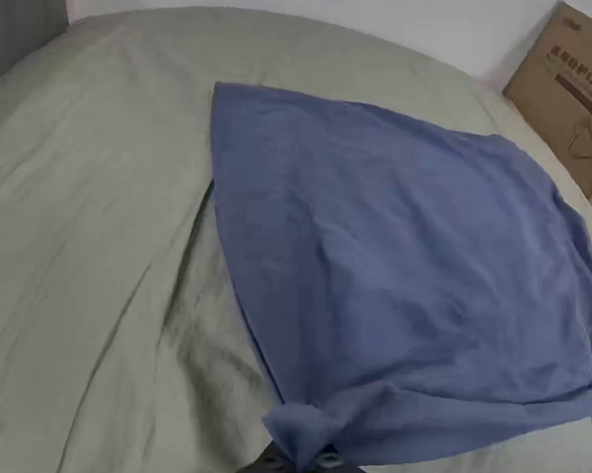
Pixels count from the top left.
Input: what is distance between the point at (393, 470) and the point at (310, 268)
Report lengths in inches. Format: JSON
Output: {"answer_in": 6.3}
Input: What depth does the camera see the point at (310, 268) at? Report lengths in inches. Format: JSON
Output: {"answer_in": 9.5}
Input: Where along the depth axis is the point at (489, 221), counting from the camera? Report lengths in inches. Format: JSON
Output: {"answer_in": 13.8}
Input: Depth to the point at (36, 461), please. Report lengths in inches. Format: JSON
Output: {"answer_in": 4.5}
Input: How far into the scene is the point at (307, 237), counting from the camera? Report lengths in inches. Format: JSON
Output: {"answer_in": 10.2}
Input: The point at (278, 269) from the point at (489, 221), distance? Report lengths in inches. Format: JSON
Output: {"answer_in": 11.2}
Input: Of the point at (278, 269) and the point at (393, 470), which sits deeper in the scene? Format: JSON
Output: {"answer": "point at (278, 269)"}
